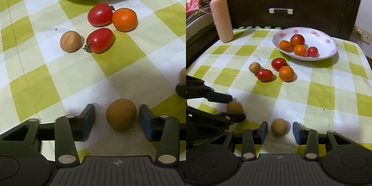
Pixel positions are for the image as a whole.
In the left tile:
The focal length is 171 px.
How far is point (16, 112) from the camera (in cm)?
16.6
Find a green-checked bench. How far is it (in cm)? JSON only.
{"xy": [28, 89], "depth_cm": 18.1}
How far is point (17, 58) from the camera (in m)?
0.204
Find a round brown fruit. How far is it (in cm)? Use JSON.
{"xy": [121, 114], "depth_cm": 14.2}
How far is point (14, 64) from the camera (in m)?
0.199
